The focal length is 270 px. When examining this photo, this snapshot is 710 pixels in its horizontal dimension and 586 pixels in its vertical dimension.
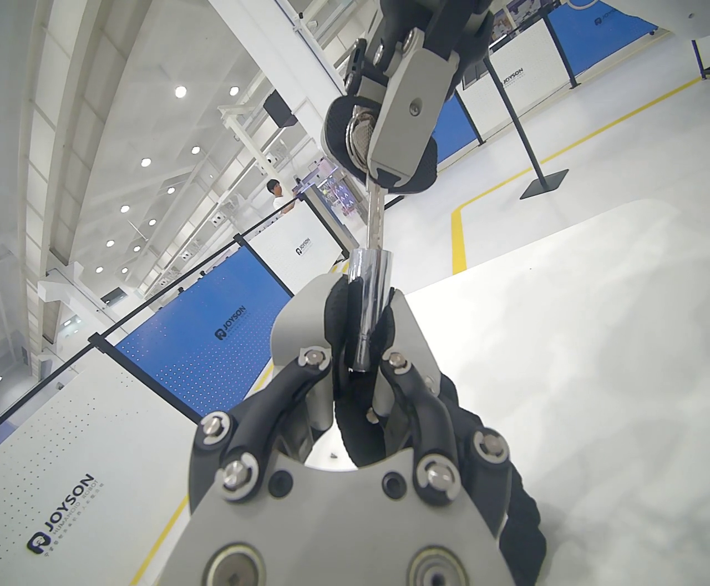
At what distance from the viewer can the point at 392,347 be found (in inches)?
3.67

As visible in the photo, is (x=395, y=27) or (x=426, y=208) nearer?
(x=395, y=27)

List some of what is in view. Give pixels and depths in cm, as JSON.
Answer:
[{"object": "lock", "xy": [371, 276], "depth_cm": 10.8}, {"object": "key", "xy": [376, 218], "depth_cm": 11.5}]

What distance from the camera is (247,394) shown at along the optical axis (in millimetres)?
2256

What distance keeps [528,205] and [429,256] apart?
2.673ft

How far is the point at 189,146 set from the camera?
17.805 ft

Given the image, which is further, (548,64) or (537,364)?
(548,64)

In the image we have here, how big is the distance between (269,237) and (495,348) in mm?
2960

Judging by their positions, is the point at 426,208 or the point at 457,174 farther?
the point at 457,174

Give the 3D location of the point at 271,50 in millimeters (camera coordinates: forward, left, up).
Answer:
(3410, 921, 3338)

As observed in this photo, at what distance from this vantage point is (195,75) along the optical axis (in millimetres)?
4416

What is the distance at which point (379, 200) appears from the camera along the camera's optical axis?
116 millimetres

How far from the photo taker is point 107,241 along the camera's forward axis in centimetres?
612.6

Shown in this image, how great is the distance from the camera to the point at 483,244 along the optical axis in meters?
1.90

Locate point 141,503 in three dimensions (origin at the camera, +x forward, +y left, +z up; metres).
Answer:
(1.642, 1.321, -1.371)

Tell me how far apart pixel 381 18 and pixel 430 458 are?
7.05 inches

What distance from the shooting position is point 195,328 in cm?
211.1

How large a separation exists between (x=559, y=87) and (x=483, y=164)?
191.6cm
